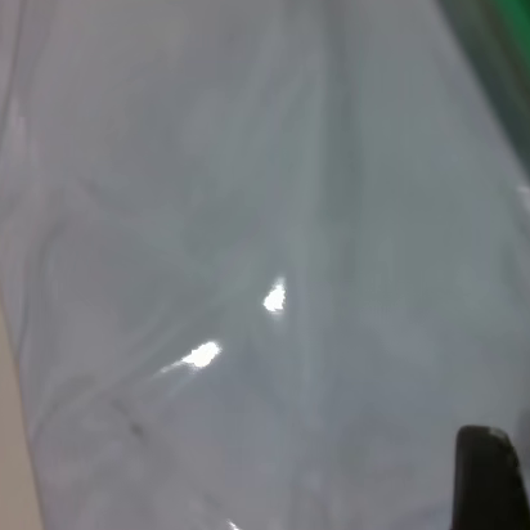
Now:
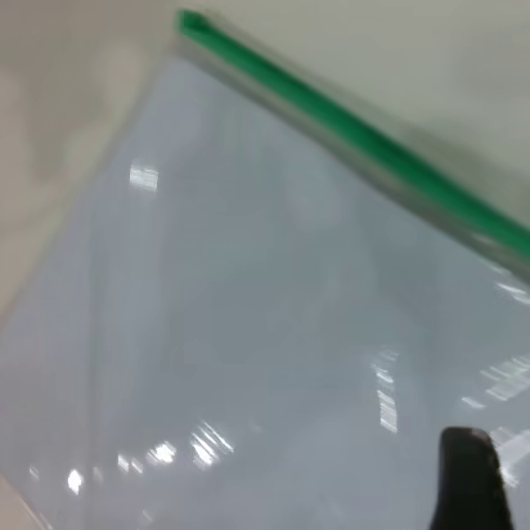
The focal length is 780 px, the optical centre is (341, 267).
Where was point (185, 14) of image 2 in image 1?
out of view
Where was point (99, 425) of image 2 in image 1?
out of view
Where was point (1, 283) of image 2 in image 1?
out of view
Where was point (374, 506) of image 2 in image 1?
[249, 295]
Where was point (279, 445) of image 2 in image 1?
[144, 290]
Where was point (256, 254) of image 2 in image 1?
[61, 97]
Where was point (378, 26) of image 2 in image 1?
out of view
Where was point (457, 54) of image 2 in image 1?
out of view
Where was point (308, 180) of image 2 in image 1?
out of view
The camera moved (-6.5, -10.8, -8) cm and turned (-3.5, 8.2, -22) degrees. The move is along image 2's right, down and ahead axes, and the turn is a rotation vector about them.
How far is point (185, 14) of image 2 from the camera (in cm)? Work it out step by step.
In image 1: out of view, so can't triangulate
Depth ≈ 37.4 cm
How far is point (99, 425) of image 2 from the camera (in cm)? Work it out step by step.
In image 1: out of view, so can't triangulate
Depth ≈ 36.3 cm
